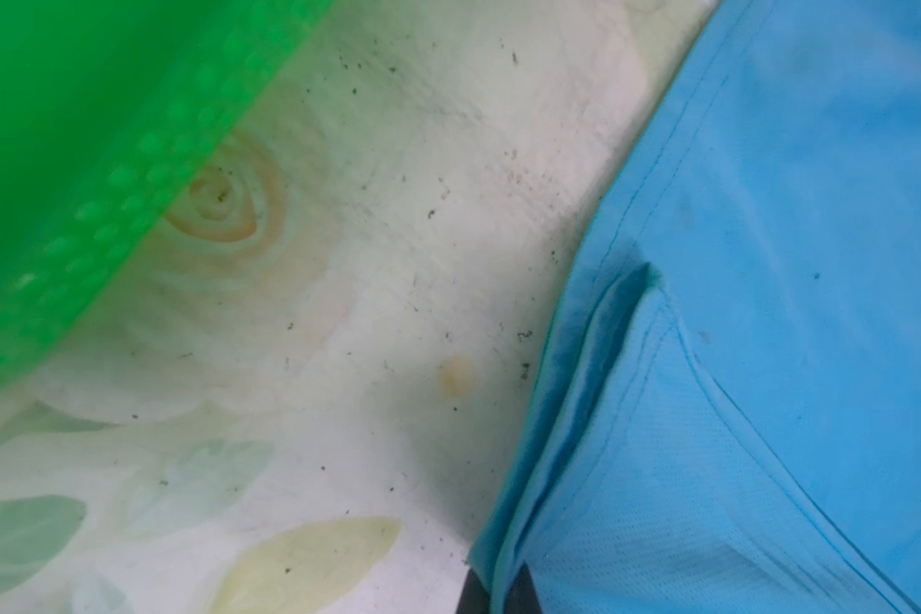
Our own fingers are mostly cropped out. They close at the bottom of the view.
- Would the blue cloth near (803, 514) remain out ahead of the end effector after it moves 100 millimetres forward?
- No
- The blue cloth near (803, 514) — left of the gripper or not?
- No
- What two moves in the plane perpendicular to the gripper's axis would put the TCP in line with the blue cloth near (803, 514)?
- Right: 117 millimetres; down: 35 millimetres
